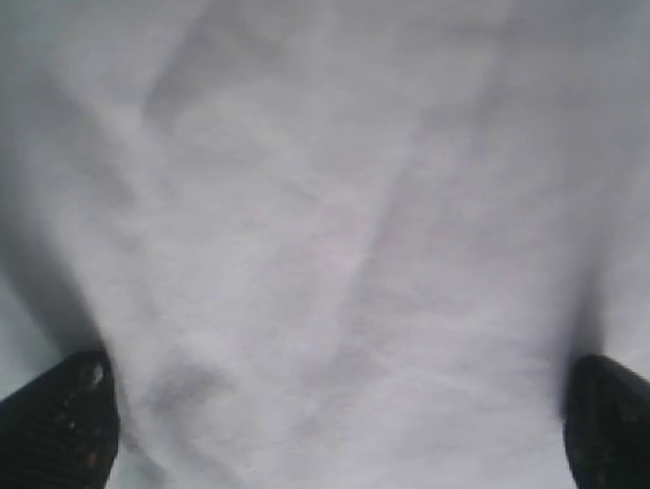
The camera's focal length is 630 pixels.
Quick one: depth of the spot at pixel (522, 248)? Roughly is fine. 12 cm
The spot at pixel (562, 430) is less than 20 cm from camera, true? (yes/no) yes
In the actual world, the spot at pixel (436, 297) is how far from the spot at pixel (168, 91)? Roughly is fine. 6 cm
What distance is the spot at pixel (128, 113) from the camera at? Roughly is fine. 11 cm
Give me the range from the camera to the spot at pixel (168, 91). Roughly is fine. 11 cm
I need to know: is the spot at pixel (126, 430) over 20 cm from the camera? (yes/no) no
